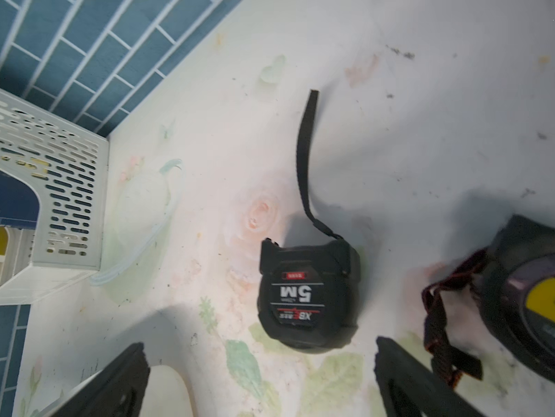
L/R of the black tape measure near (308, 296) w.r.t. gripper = Right
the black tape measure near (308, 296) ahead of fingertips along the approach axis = 4.9 centimetres
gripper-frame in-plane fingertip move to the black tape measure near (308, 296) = 3.3 centimetres right, 2.1 centimetres down
